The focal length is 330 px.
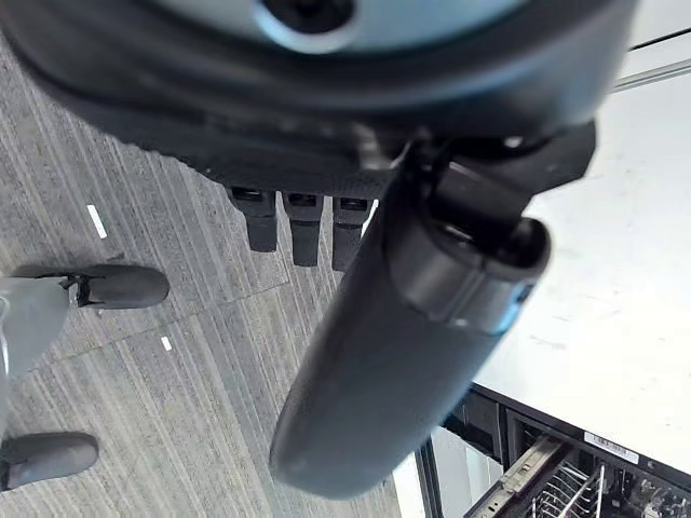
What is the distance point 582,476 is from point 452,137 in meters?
0.585

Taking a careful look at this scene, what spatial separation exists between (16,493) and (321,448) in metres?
0.835

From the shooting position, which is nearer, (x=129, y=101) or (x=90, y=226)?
(x=129, y=101)

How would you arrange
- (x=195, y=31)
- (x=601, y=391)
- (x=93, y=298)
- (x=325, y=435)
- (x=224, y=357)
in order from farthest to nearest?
(x=224, y=357)
(x=93, y=298)
(x=601, y=391)
(x=325, y=435)
(x=195, y=31)

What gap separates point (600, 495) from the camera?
44.6 cm

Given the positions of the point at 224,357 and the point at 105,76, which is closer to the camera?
the point at 105,76

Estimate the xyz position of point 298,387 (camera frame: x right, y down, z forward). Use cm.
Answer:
(-1.6, 2.9, 8.2)

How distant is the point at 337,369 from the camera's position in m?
0.069

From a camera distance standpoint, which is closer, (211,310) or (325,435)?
(325,435)

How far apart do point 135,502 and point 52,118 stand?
722mm

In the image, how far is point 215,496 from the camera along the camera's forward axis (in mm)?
739

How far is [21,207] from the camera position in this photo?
0.506m

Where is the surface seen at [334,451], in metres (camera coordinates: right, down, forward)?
(-0.006, 0.043, 0.077)

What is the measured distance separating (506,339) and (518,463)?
0.172 meters

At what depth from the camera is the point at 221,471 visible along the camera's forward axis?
74.0 cm

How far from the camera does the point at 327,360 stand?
7.0cm

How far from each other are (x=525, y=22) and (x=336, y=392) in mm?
68

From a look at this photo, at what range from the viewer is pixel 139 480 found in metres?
0.652

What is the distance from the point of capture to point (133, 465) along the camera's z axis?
0.644 metres

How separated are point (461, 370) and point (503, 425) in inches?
22.73

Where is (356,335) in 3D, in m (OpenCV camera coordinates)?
(-0.001, 0.012, 0.064)

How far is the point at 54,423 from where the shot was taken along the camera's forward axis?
1.870ft

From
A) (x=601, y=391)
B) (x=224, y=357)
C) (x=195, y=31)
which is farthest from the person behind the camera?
(x=224, y=357)
